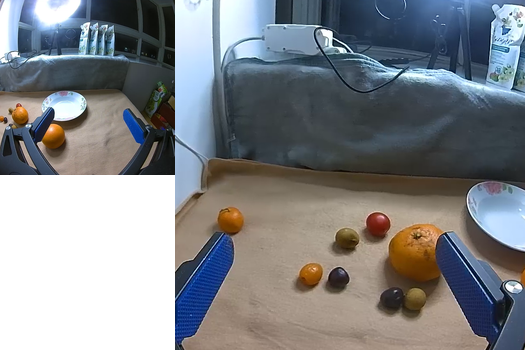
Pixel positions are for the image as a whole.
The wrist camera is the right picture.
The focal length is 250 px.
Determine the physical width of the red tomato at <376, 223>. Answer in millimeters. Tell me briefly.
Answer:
Approximately 35 mm.
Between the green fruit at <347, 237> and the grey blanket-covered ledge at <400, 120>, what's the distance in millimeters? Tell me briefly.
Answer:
Just about 203 mm.
